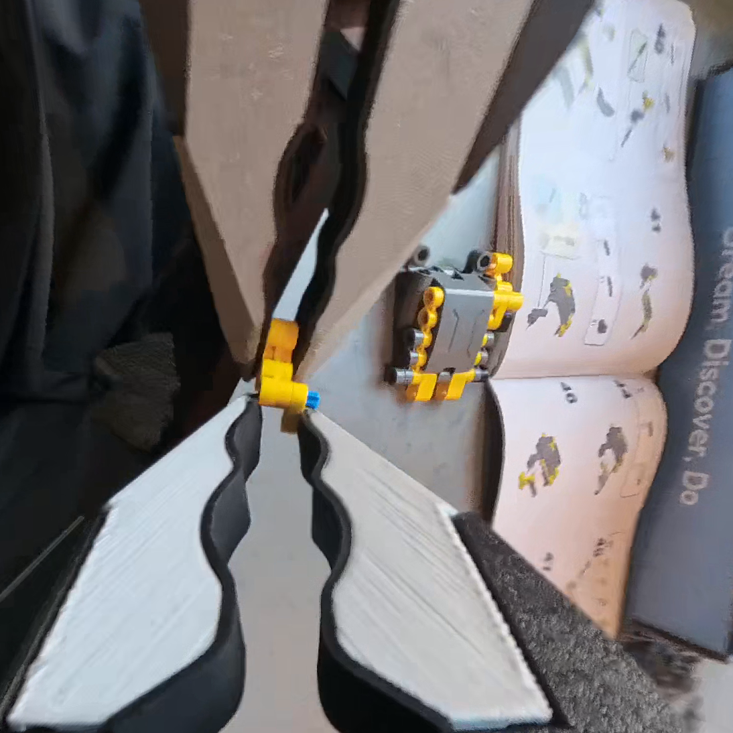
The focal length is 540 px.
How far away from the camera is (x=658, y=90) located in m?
0.33

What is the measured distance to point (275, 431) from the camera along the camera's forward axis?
20.1 centimetres

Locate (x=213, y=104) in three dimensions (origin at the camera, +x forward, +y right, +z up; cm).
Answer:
(11.6, -3.2, 5.0)

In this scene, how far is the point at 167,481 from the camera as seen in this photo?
96 millimetres

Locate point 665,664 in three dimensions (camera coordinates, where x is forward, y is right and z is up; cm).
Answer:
(37.2, 20.0, -20.8)

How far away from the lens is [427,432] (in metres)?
0.25

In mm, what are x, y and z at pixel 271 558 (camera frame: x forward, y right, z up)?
(199, -38, -77)

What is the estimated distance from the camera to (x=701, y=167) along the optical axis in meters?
0.35

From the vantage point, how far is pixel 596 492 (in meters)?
0.31

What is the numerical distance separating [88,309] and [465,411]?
0.622ft

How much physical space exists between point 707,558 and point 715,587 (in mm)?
16

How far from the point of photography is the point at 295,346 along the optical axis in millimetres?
149

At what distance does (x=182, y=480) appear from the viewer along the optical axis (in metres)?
0.10

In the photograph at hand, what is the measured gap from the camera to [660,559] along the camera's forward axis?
0.34 metres
